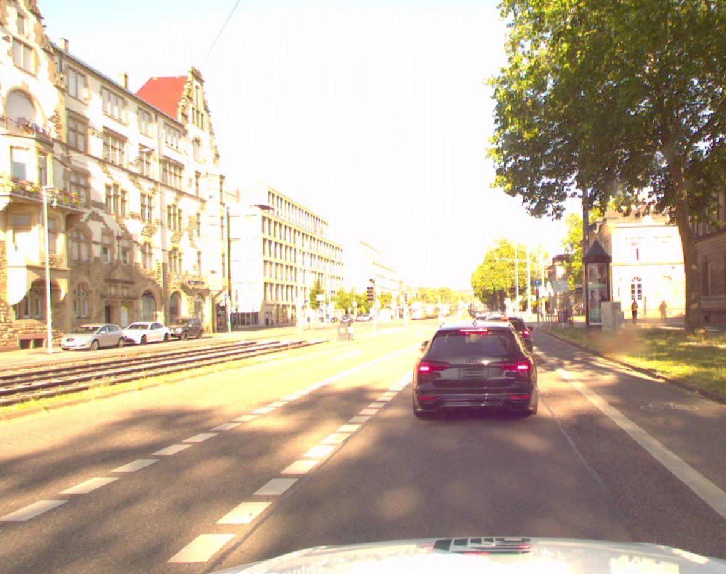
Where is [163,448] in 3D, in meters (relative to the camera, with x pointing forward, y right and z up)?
(7.46, -2.24, -1.89)

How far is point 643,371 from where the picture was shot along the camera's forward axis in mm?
13536

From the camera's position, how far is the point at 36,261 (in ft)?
123

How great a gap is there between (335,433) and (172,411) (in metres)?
3.64

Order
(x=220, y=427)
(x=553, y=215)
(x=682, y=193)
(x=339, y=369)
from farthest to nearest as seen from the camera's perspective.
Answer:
(x=553, y=215), (x=682, y=193), (x=339, y=369), (x=220, y=427)

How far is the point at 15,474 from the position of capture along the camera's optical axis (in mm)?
6584

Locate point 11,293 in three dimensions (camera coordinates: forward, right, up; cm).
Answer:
(3664, -1843, -45)

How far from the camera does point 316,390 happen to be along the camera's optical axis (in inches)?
486

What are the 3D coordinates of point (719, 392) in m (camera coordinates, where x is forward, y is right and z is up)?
(8.98, 6.01, -1.75)

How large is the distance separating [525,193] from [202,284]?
3980 cm

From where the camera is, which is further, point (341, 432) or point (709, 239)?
point (709, 239)

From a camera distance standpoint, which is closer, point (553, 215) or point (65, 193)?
point (553, 215)

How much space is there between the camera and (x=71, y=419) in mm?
9759

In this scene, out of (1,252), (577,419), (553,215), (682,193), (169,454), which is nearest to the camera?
(169,454)

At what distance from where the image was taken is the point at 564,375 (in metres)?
13.8

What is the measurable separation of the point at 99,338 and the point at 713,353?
32580 millimetres

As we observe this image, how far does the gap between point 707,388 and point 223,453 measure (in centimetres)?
808

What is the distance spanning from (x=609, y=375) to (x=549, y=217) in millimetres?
12859

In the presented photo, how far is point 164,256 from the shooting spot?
53245 mm

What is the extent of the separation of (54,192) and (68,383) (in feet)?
83.4

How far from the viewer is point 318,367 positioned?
17851mm

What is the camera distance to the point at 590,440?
6648 millimetres

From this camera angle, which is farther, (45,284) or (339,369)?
(45,284)
